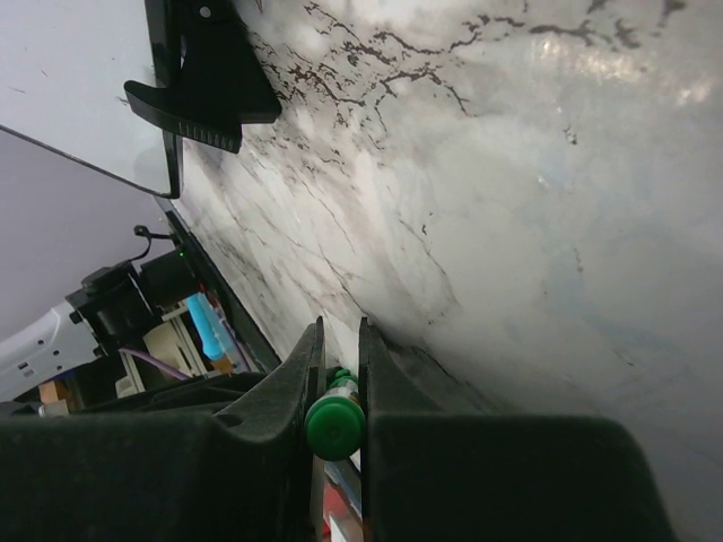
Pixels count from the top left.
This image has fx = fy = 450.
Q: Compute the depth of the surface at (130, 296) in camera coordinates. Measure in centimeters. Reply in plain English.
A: Estimated at 50.4cm.
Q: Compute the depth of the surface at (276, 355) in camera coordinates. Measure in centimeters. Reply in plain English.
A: Estimated at 39.4cm.
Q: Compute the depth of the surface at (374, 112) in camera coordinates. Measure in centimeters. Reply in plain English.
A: Estimated at 8.9cm.
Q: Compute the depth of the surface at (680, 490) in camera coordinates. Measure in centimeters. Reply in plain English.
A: Estimated at 6.7cm.
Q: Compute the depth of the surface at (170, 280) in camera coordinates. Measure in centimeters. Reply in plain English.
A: Estimated at 53.1cm.
